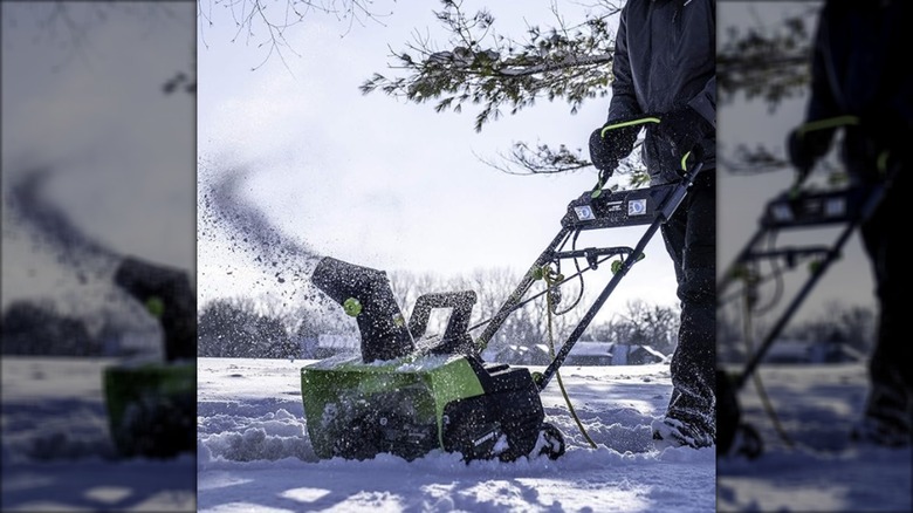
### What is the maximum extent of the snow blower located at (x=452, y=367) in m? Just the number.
1.4

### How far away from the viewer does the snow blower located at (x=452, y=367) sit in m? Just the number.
3.8

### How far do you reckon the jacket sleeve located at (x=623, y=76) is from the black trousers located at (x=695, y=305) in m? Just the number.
1.0

